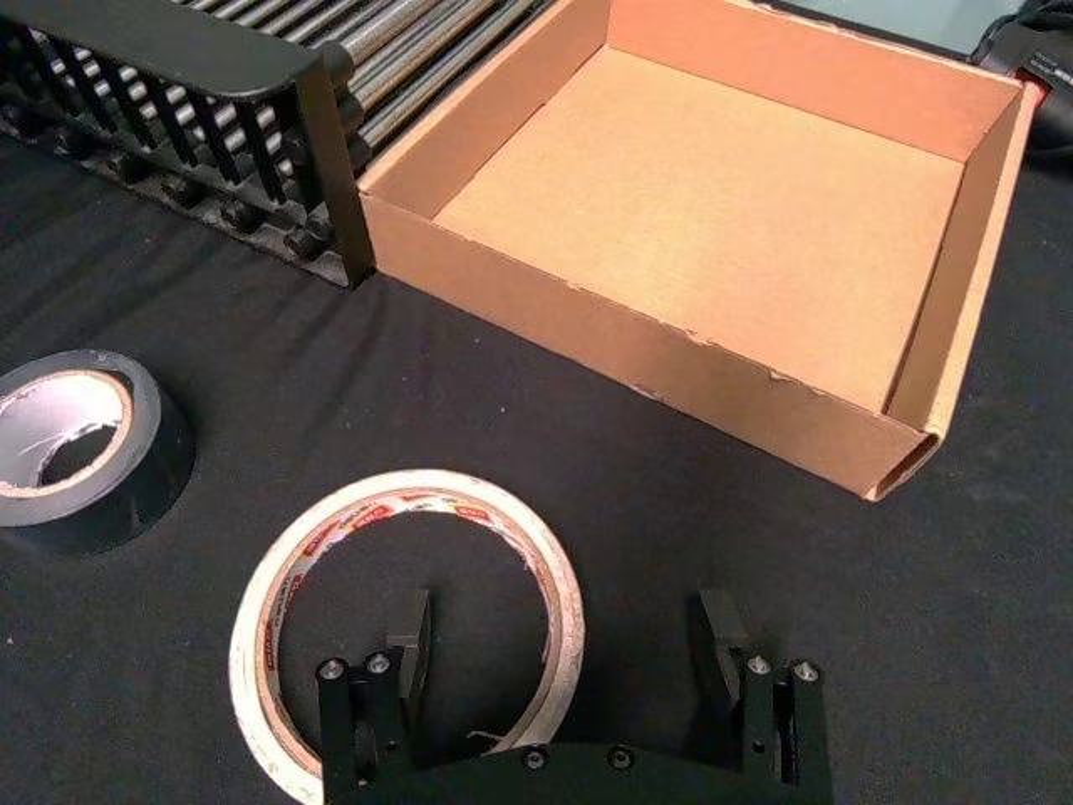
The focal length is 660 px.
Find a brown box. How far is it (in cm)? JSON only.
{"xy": [735, 205], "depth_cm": 28.4}
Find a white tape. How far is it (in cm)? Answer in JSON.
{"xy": [414, 490], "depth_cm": 20.4}
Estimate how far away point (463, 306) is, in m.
0.247
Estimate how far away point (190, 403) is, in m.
0.225
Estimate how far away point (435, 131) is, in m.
0.250
